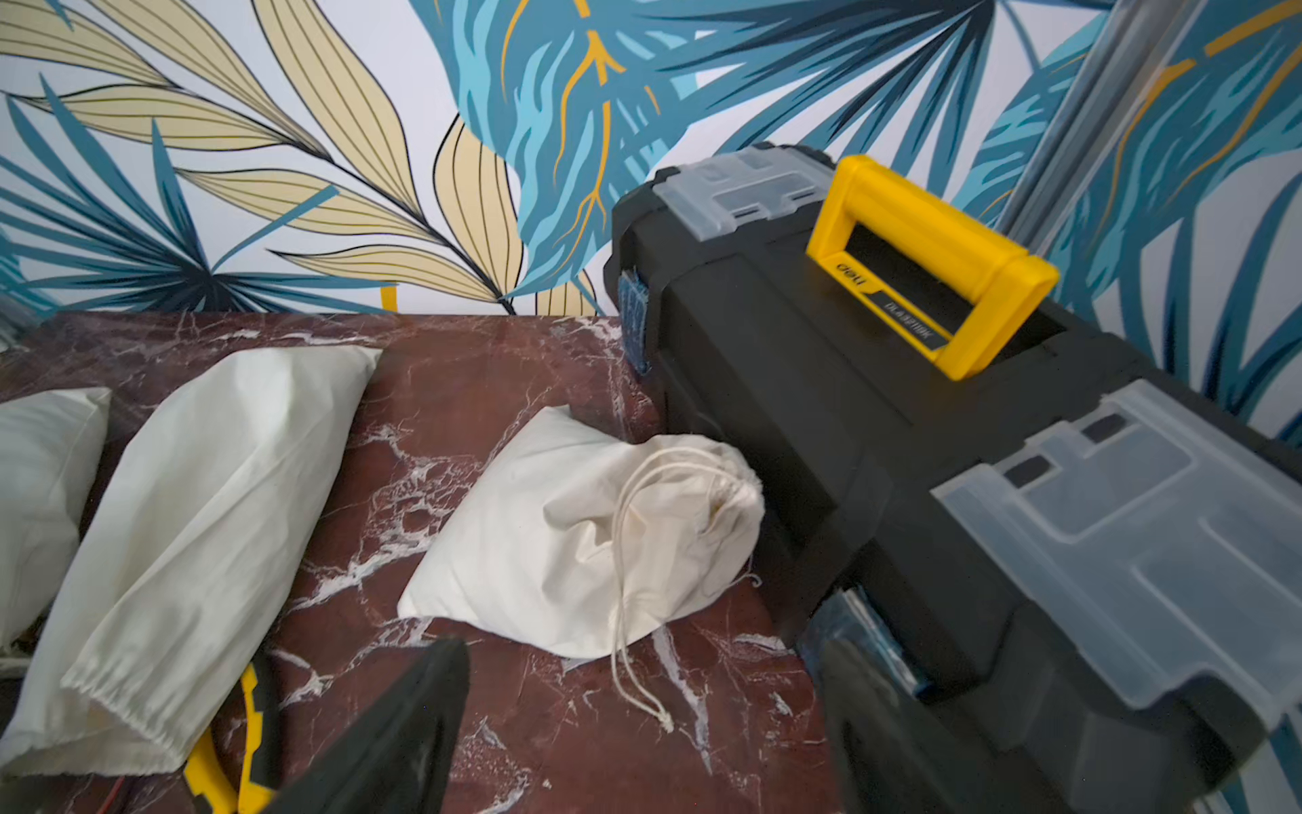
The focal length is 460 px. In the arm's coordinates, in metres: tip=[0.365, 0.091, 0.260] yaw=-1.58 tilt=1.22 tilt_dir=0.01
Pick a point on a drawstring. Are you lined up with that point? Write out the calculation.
Drawstring: at (644, 473)
Spot straight below the gripper: (661, 792)
Gap right in the picture ≈ -0.006 m
Gap up in the picture ≈ 0.144 m
Picture right, in the arm's axes = (cos(yaw), sin(yaw)) = (cos(-1.58), sin(-1.58)) = (-0.009, -1.000)
Picture up, in the arm's axes = (-sin(yaw), cos(yaw)) = (1.000, -0.009)
Move = gap right × picture right + gap up × picture up = -0.006 × (-0.009, -1.000) + 0.144 × (1.000, -0.009) = (0.144, 0.005) m
Goal = tip + move = (0.365, 0.091) + (0.144, 0.005) = (0.509, 0.096) m
Distance to move = √(0.144² + 0.005²) = 0.144 m
Lined up (within 0.02 m)? 0.144 ≥ 0.02, so no
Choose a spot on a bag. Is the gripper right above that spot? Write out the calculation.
Bag: at (599, 535)
Spot straight below the gripper: (661, 792)
Gap right in the picture ≈ -0.034 m
Gap up in the picture ≈ 0.108 m
Picture right, in the arm's axes = (cos(yaw), sin(yaw)) = (cos(-1.58), sin(-1.58)) = (-0.009, -1.000)
Picture up, in the arm's axes = (-sin(yaw), cos(yaw)) = (1.000, -0.009)
Move = gap right × picture right + gap up × picture up = -0.034 × (-0.009, -1.000) + 0.108 × (1.000, -0.009) = (0.108, 0.033) m
Goal = tip + move = (0.365, 0.091) + (0.108, 0.033) = (0.473, 0.124) m
Distance to move = √(0.108² + 0.033²) = 0.113 m
Lined up (within 0.02 m)? 0.113 ≥ 0.02, so no
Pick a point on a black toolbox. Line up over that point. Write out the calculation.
Black toolbox: at (770, 368)
Spot straight below the gripper: (661, 792)
Gap right in the picture ≈ 0.065 m
Gap up in the picture ≈ 0.151 m
Picture right, in the arm's axes = (cos(yaw), sin(yaw)) = (cos(-1.58), sin(-1.58)) = (-0.009, -1.000)
Picture up, in the arm's axes = (-sin(yaw), cos(yaw)) = (1.000, -0.009)
Move = gap right × picture right + gap up × picture up = 0.065 × (-0.009, -1.000) + 0.151 × (1.000, -0.009) = (0.150, -0.066) m
Goal = tip + move = (0.365, 0.091) + (0.150, -0.066) = (0.515, 0.025) m
Distance to move = √(0.150² + (-0.066)²) = 0.164 m
Lined up before the move (within 0.02 m)? 0.164 ≥ 0.02, so no
